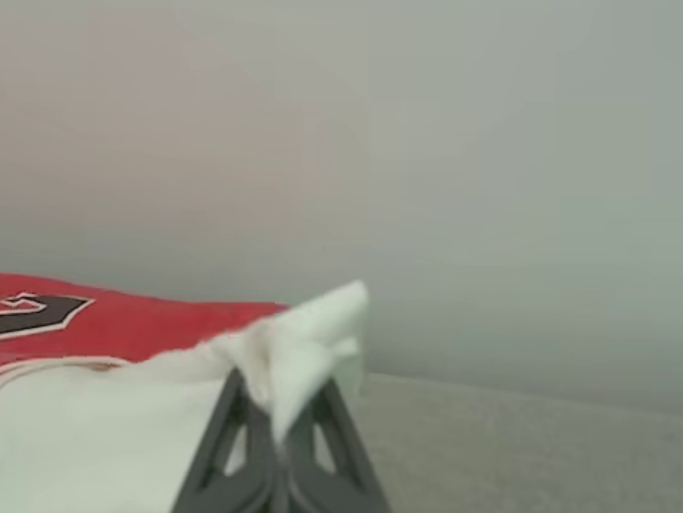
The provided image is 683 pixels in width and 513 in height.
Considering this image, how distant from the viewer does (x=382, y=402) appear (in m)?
0.311

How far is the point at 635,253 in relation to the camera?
0.451m

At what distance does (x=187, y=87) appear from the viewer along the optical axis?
1.307 ft

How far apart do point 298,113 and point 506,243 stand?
0.149 meters

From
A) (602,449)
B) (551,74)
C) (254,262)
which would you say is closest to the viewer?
(602,449)

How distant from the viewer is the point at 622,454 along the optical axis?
11.68 inches

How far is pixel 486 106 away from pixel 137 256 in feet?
0.784

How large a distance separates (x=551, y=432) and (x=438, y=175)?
17.4 cm

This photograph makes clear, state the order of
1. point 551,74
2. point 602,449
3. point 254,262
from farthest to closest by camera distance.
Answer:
1. point 254,262
2. point 551,74
3. point 602,449

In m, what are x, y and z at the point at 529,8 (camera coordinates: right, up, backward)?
(0.088, 0.118, -0.366)

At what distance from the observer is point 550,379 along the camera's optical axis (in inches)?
20.51

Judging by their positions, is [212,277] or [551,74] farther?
[212,277]

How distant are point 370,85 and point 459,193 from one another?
0.275 feet

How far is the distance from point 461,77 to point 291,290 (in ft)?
0.578

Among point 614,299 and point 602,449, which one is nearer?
point 602,449

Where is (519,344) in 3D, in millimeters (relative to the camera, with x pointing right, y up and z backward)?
(121, -61, -505)

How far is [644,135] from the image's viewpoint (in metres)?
0.404

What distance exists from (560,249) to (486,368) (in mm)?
110

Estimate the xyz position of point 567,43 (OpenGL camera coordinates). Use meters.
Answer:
(0.109, 0.103, -0.375)

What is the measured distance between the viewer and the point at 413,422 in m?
0.301

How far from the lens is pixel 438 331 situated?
50.1 centimetres

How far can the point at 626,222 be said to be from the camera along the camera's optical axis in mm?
437
